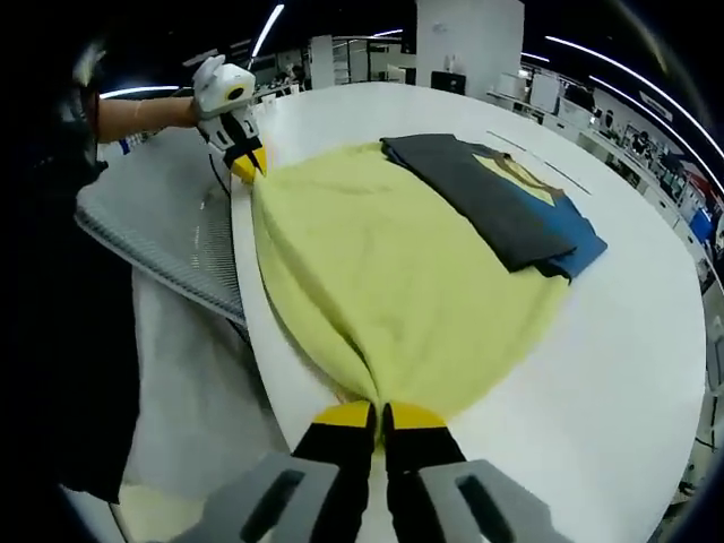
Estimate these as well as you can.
what's the real distance point (342,87) to point (335,421)
A. 2776 mm B. 1732 mm
B. 1732 mm
In this image, is point (405,238) over 100 mm away from the camera?
A. No B. Yes
B. Yes
Compare point (370,183) with point (422,384): which one is closer to the camera?
A. point (370,183) B. point (422,384)
B. point (422,384)
Depth order question: does point (386,367) come after point (326,421) going away from the camera?
A. No B. Yes
B. Yes
From the camera's point of view, which is nearer: point (342,87) or point (335,421)?
A. point (335,421) B. point (342,87)
A. point (335,421)
Please give distance of point (370,183) from point (405,238).
A. 144 mm B. 95 mm
B. 95 mm
